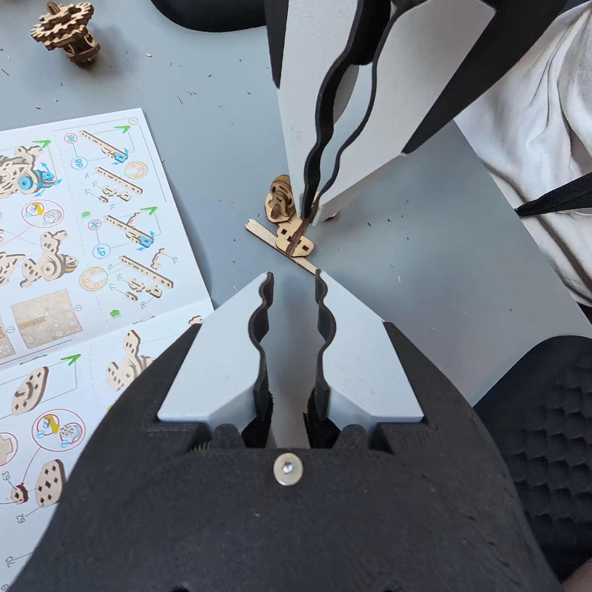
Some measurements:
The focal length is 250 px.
Measured from the camera, the thin dark-edged wooden strip at 298,235 is 15.1 centimeters away.
Relative to the camera, the small round layered wooden hub at 279,200 sits at a depth of 16.5 centimeters.
Judging by eye, the flat pale wooden stick at 259,231 is 17.7 centimeters from the camera.
The spot at 109,372 lies at roughly 13.8 centimeters from the camera.
